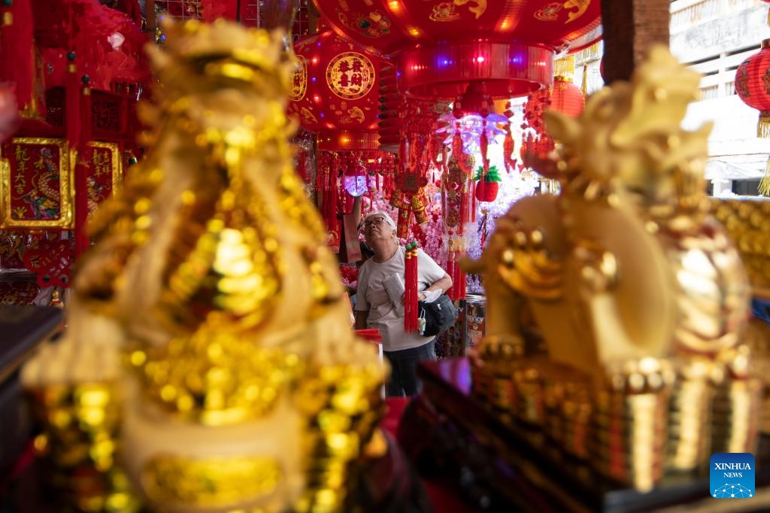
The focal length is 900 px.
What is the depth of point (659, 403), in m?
1.771
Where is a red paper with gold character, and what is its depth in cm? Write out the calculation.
Location: (103, 172)
Opposite edges: (92, 213), (109, 142)
Apparent span = sqrt((109 - 92)^2 + (213 - 142)^2) = 73 px
Physical span ≈ 30.7 cm
Depth = focal length * physical span / apparent span = 900 * 30.7 / 73 = 378.5 cm
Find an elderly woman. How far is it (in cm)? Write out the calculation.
Location: (392, 312)
Opposite edges: (382, 212), (408, 393)
Apparent span = sqrt((408 - 382)^2 + (393 - 212)^2) = 183 px
Physical span ≈ 84.0 cm
Depth = focal length * physical span / apparent span = 900 * 84.0 / 183 = 413.1 cm
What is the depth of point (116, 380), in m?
1.733
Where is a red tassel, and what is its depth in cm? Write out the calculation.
Location: (83, 171)
Opposite edges: (79, 254), (86, 77)
Apparent span = sqrt((86 - 79)^2 + (254 - 77)^2) = 177 px
Physical span ≈ 67.6 cm
Depth = focal length * physical span / apparent span = 900 * 67.6 / 177 = 343.7 cm
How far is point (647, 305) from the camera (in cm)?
179.4
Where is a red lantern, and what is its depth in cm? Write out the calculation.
Location: (335, 92)
Opposite edges: (320, 33), (353, 149)
Apparent span = sqrt((353 - 320)^2 + (149 - 33)^2) = 121 px
Physical span ≈ 56.1 cm
Depth = focal length * physical span / apparent span = 900 * 56.1 / 121 = 417.3 cm
